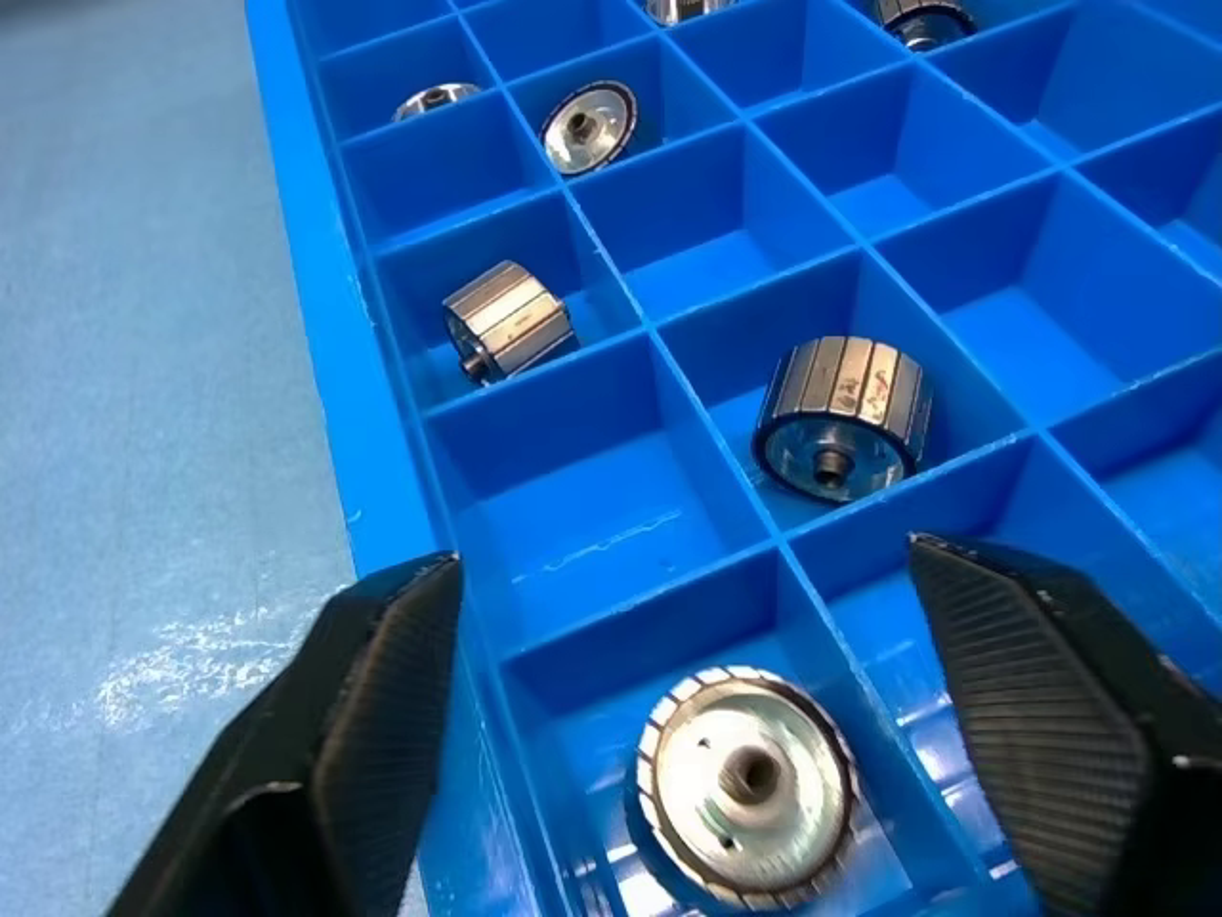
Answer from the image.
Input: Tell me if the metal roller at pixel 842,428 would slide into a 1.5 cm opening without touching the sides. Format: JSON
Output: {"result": false}
